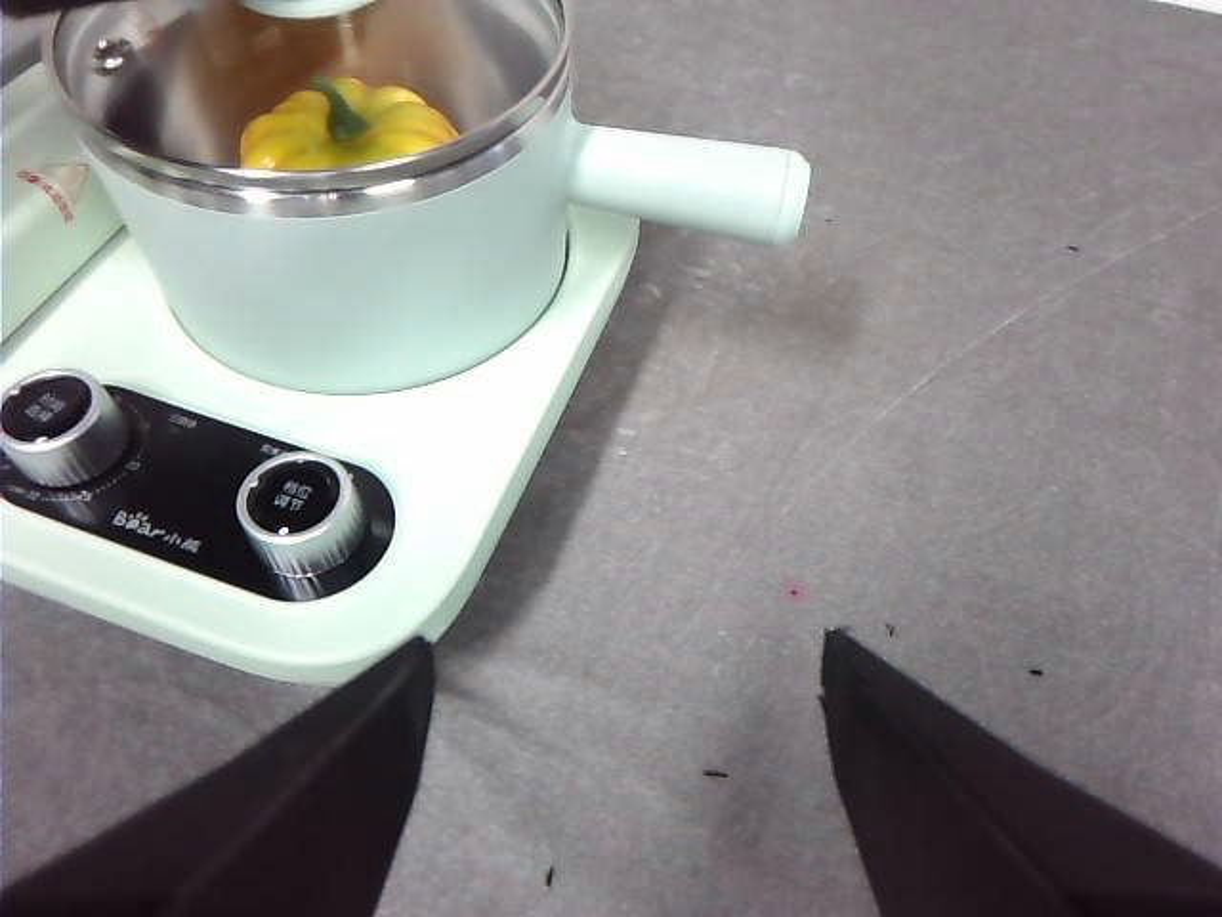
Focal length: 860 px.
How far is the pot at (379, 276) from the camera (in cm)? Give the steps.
Actual span ≈ 21.5 cm
Edge pixels: (111, 196), (806, 196)
Span in the image = 806 − 111 = 695 px
Depth = focal length × actual span ÷ span in the image = 860 × 21.5 ÷ 695 = 26.6 cm
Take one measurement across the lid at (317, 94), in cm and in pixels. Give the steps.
Actual span ≈ 14.5 cm
Edge pixels: (63, 94), (556, 94)
Span in the image = 556 − 63 = 493 px
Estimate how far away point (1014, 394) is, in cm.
39.8
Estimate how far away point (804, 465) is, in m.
0.369
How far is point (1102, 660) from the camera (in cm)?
32.5
